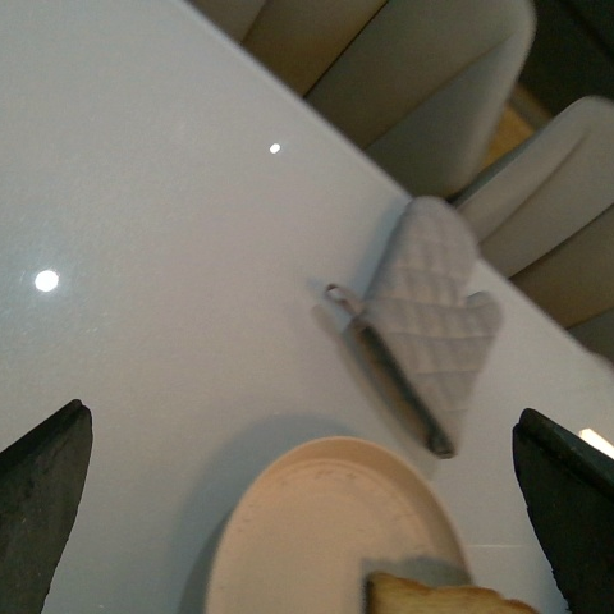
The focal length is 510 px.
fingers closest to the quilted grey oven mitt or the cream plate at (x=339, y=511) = the cream plate
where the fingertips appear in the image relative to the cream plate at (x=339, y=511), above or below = above
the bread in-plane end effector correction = right: 8 cm and down: 26 cm
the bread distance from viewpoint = 34 cm
